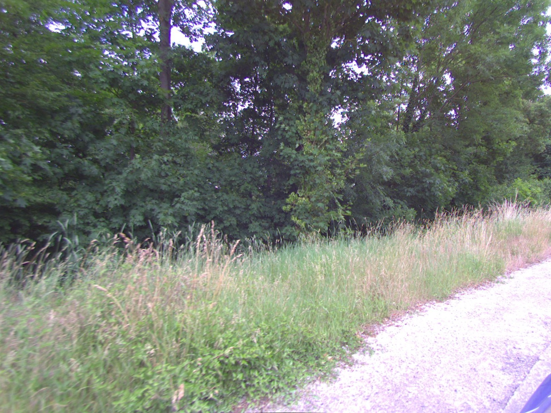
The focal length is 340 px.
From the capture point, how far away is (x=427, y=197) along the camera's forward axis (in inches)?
533

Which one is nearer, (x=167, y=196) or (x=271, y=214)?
(x=167, y=196)

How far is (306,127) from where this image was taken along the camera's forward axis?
8.42m

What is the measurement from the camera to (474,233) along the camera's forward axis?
8.85 metres

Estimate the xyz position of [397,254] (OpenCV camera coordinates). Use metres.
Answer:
(2.22, 0.84, 6.11)

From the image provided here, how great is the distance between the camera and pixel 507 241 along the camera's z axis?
8.26m

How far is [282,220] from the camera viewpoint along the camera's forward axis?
10.8 m

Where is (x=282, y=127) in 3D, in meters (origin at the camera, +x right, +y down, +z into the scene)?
(0.17, -1.82, 8.17)

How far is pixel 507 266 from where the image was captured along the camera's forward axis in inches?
260

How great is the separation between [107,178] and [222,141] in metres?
5.72

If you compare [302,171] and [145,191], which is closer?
[302,171]

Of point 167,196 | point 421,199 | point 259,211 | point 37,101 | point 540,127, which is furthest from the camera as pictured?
point 540,127

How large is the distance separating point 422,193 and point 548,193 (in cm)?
819

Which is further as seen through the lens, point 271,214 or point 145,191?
point 271,214

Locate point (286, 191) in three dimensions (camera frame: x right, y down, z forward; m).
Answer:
(0.39, -0.48, 11.61)

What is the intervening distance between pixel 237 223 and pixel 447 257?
660 centimetres

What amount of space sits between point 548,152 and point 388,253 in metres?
29.9

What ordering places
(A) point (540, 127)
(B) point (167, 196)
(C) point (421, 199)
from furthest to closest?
(A) point (540, 127) → (C) point (421, 199) → (B) point (167, 196)

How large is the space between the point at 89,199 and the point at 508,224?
10727mm

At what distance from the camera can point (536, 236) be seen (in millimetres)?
8576

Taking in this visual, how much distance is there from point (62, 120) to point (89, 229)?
3.08 metres

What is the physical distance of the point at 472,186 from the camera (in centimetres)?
1748

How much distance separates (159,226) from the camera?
8385 millimetres
